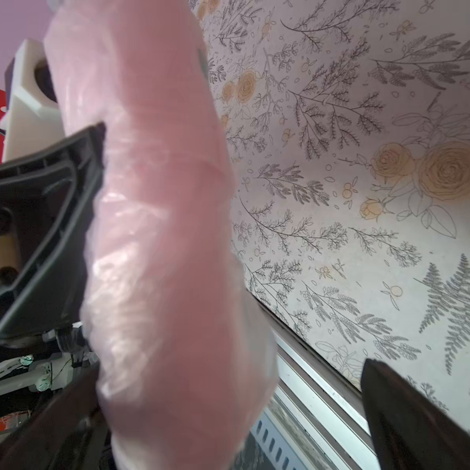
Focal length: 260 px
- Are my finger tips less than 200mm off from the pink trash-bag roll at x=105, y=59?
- yes
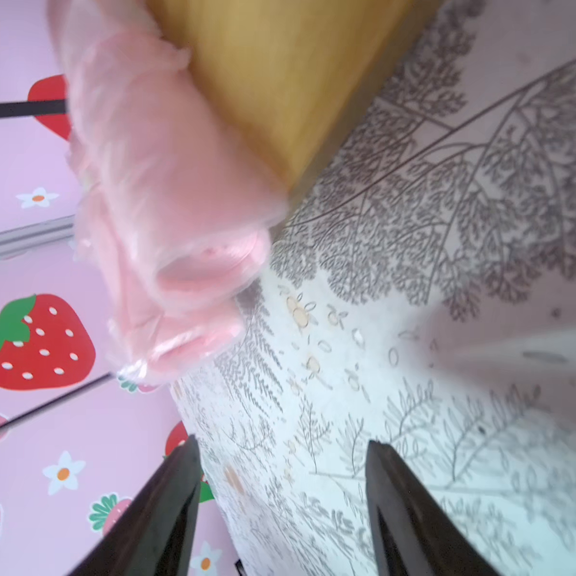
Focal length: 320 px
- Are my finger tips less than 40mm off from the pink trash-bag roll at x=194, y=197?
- no
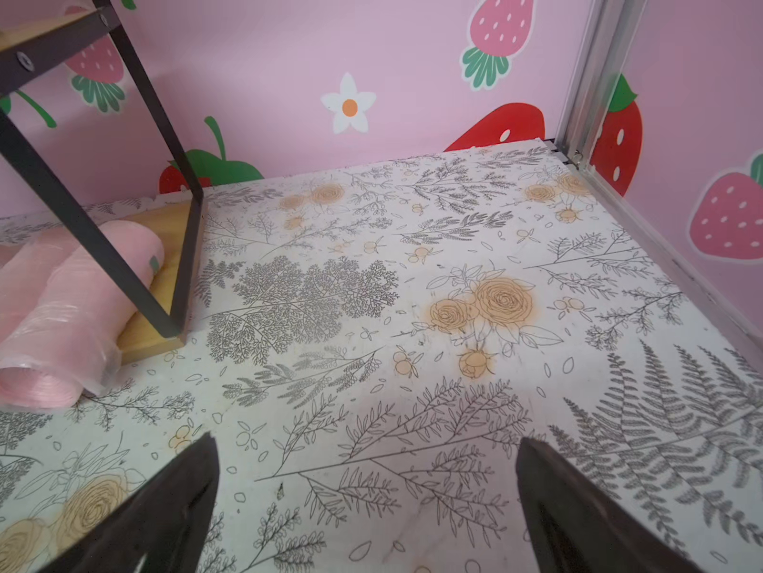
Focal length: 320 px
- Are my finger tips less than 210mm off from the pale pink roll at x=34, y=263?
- no
